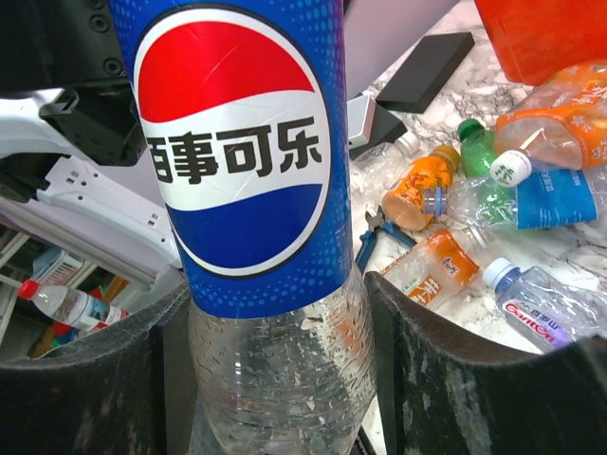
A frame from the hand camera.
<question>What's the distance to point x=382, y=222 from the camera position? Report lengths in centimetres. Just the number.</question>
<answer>51.3</answer>
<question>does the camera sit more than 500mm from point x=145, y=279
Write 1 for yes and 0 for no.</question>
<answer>1</answer>
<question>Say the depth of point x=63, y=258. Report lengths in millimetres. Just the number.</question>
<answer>2184</answer>
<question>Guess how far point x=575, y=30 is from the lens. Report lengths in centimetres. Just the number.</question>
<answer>39.9</answer>
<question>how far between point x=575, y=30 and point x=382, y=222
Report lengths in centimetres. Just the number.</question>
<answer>30.0</answer>
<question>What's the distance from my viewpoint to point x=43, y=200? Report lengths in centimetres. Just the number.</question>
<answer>43.4</answer>
